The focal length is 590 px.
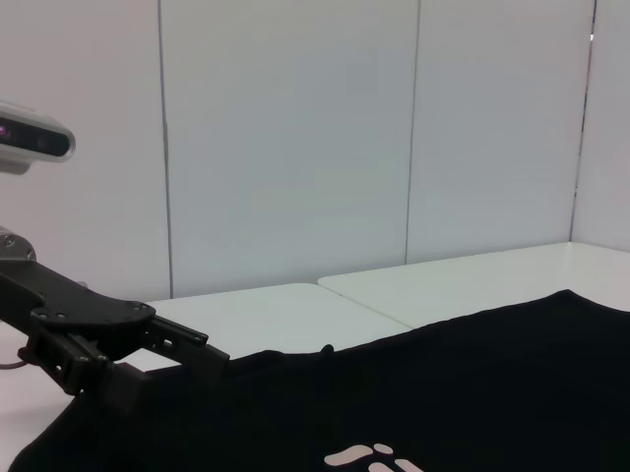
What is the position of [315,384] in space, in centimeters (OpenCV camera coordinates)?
(-0.5, 12.9, 52.1)

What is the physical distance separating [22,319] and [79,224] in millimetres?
383

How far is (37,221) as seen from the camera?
28.07 inches

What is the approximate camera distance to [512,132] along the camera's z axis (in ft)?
3.467

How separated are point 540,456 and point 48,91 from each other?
0.628 m

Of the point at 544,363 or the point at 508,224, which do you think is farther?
the point at 508,224

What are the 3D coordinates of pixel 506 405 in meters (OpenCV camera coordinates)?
(0.154, 0.140, 0.500)

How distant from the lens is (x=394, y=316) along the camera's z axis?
0.726m

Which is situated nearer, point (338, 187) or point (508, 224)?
point (338, 187)

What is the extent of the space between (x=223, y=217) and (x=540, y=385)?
46.8 cm

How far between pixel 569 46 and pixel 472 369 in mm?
755

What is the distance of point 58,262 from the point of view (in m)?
0.732

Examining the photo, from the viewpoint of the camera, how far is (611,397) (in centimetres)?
51.8

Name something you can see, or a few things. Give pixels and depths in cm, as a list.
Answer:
- shirt (443,394): 51.6 cm

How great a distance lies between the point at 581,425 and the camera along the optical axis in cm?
47.0

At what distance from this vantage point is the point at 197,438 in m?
0.433

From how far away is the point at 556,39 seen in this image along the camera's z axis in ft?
3.481

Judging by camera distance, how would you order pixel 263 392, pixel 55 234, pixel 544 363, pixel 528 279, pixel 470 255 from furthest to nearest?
1. pixel 470 255
2. pixel 528 279
3. pixel 55 234
4. pixel 544 363
5. pixel 263 392
